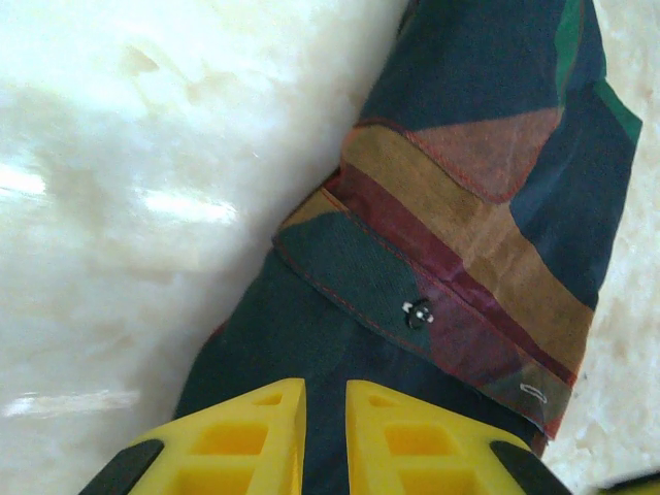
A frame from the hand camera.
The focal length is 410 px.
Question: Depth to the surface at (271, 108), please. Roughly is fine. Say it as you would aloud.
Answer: eighteen centimetres

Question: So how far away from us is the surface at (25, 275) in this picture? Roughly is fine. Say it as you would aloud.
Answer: fourteen centimetres

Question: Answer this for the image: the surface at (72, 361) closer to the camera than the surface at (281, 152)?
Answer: yes

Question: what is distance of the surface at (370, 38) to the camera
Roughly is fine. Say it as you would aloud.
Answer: nineteen centimetres

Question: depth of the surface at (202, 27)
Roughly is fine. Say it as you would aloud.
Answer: sixteen centimetres

